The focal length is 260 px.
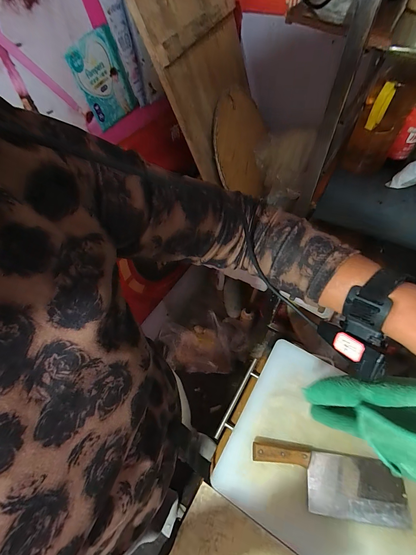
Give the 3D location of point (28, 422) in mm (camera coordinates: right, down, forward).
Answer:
(-122, 99, 179)

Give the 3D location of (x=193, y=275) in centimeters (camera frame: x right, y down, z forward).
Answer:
(-8.2, -1.4, 147.4)

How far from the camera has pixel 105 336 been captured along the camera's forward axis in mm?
215

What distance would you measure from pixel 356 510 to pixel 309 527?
9.5 centimetres

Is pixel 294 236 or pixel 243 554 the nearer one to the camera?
pixel 294 236

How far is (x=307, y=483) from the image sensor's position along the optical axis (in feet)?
1.685

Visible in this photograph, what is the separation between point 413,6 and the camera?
1.707 feet

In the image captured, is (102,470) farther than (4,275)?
Yes

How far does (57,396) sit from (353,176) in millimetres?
886

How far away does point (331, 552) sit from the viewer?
46.5cm

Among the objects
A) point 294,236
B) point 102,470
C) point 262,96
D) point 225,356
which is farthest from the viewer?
point 225,356

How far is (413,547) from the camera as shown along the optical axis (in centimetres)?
46.8

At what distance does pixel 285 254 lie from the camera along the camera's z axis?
0.290m

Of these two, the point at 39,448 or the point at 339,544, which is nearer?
the point at 39,448

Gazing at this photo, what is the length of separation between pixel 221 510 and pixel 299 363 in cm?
34.0

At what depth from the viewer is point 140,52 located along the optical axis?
27.18 inches

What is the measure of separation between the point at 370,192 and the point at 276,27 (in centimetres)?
64.8

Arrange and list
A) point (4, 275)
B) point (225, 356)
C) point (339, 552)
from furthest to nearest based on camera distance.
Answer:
point (225, 356) > point (339, 552) > point (4, 275)

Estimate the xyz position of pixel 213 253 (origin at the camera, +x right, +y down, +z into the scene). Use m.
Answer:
(0.007, -0.028, 0.316)

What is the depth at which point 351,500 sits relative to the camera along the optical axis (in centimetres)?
50.1

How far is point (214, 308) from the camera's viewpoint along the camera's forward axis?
156.0 cm

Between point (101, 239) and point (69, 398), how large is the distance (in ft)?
0.405

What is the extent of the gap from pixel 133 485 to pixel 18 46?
730 millimetres
